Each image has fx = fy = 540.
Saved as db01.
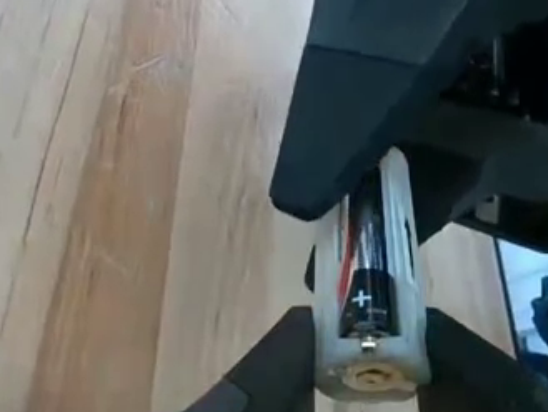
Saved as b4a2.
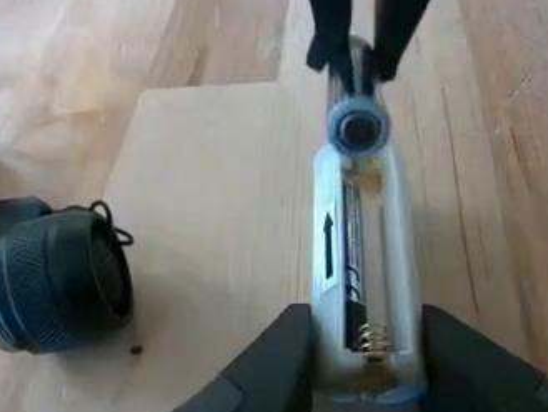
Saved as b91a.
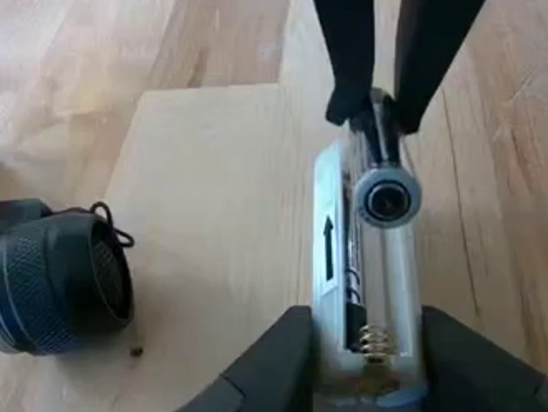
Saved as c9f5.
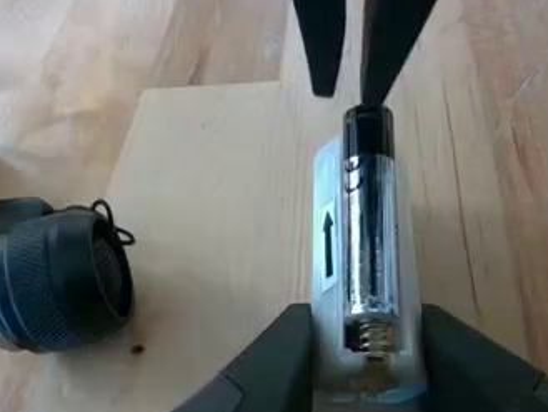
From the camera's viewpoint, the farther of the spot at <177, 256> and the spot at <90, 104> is the spot at <90, 104>.
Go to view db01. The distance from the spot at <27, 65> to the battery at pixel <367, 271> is 11.9 centimetres.
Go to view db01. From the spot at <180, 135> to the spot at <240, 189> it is 3.3 centimetres.
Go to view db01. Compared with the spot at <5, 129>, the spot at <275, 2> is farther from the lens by 15.0 centimetres.
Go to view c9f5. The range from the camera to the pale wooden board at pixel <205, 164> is 14.5 centimetres.
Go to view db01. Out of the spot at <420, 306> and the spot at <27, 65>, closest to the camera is the spot at <420, 306>.
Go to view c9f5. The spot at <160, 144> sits 15.3 centimetres from the camera.
